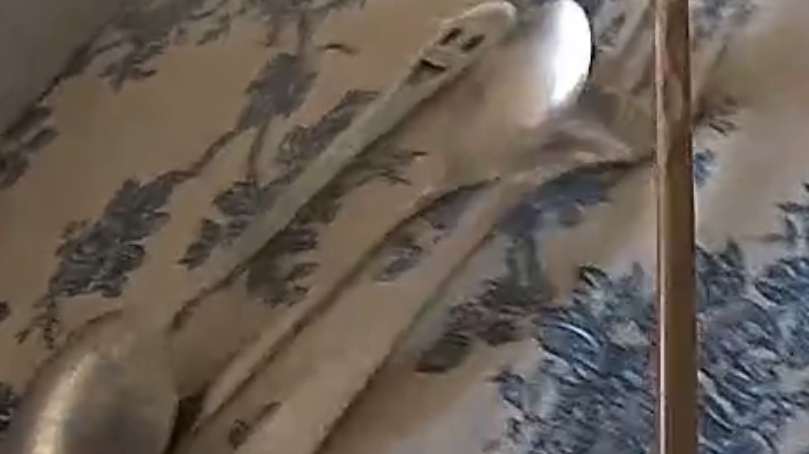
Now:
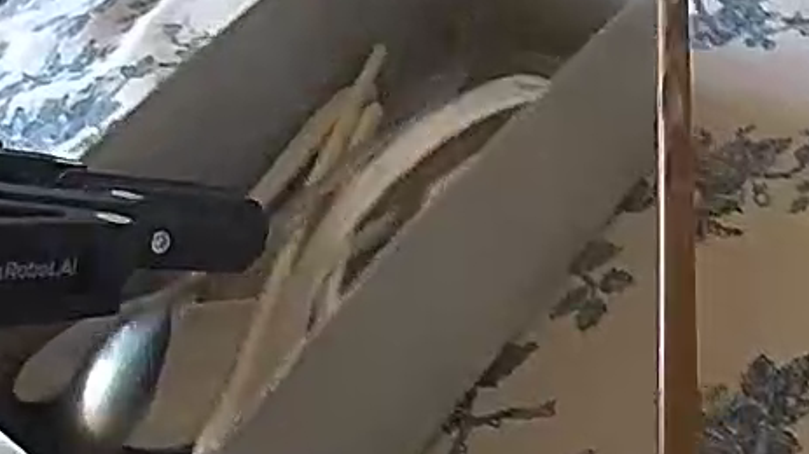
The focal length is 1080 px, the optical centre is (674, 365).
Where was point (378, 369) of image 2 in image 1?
out of view
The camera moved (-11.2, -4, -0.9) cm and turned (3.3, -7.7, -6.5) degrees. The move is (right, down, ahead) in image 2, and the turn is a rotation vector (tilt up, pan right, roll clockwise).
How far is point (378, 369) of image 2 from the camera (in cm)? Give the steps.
In image 1: out of view, so can't triangulate
Depth by eye ≈ 22.6 cm
